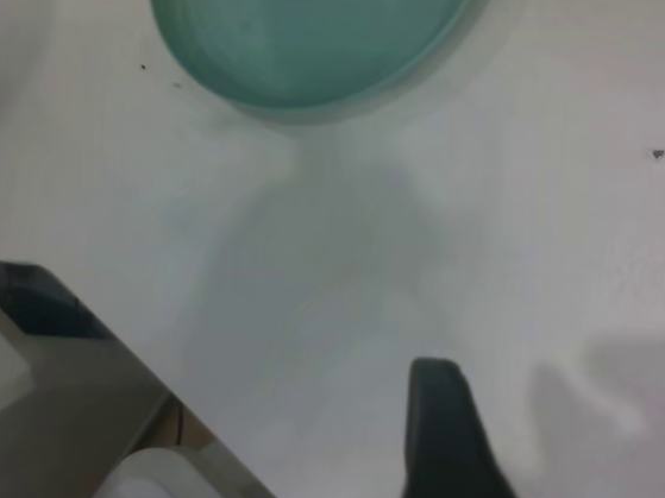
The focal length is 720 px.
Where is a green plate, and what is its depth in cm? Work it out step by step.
Pixel: (320, 12)
Endpoints: (160, 32), (465, 32)
Span in the image = 465 - 160 = 305 px
Physical span ~ 16.9 cm
Depth = focal length * physical span / span in the image = 720 * 16.9 / 305 = 39.9 cm
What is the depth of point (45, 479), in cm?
101.0
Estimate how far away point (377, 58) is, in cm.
38.4
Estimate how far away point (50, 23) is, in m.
0.486
